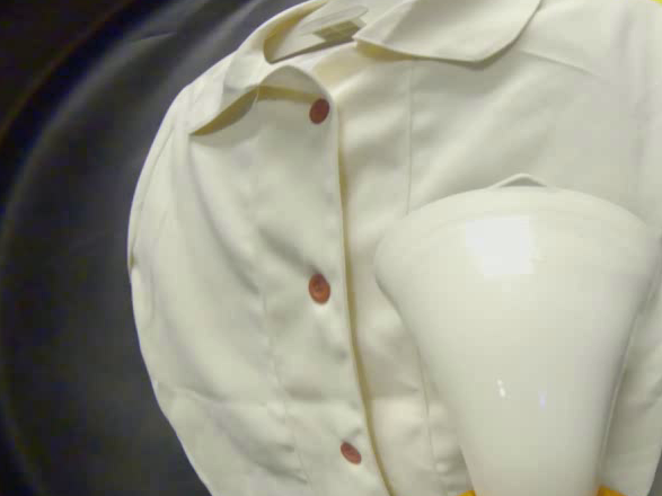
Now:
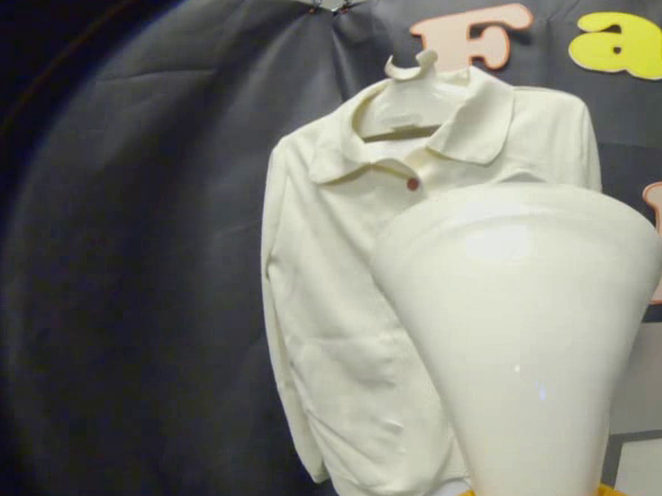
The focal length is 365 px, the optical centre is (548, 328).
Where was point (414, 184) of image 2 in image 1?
[322, 110]
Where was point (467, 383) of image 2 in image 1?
moved
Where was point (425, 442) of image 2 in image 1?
out of view
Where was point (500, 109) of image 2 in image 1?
out of view
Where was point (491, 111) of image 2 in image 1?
out of view
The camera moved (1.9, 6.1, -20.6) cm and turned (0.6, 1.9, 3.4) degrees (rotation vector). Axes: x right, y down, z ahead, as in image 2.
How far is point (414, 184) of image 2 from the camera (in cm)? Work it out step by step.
Same point in image 1: (322, 110)
Lens distortion: too large to triangulate
Estimated depth ≈ 31.0 cm
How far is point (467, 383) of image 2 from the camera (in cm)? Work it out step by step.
Same point in image 1: it moved, so can't triangulate
Estimated depth ≈ 10.4 cm
